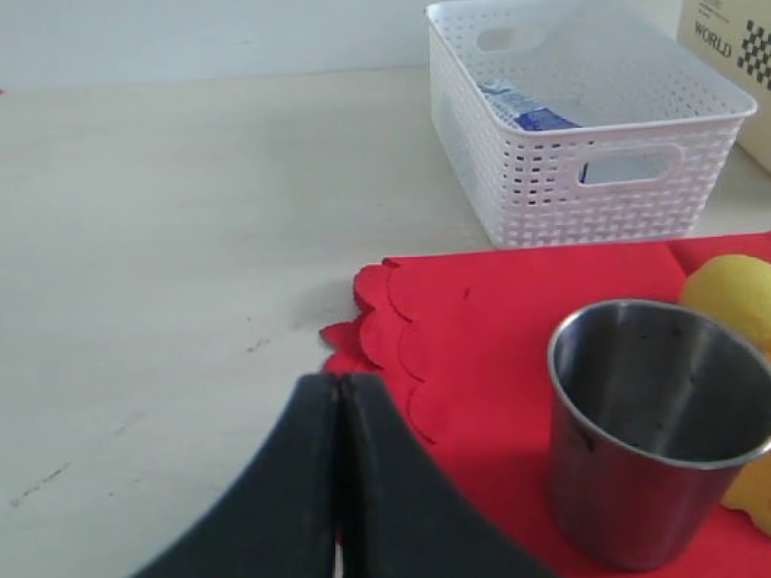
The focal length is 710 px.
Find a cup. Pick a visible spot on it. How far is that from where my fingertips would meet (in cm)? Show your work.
Where the fingertips would meet: pixel (347, 425), depth ~ 12.0 cm
Cup: pixel (667, 401), depth ~ 28.9 cm
Forward = object depth - fingertip depth = 28.9 - 12.0 = 16.9 cm
Right of the fingertips ~ 13.0 cm
Down from the fingertips ~ 3.5 cm
Straight-line distance = sqrt(forward**2 + right**2 + down**2) = sqrt(16.9**2 + 13.0**2 + 3.5**2) = 21.6 cm
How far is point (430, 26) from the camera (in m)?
0.524
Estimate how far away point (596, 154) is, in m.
0.389
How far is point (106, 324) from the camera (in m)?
0.402
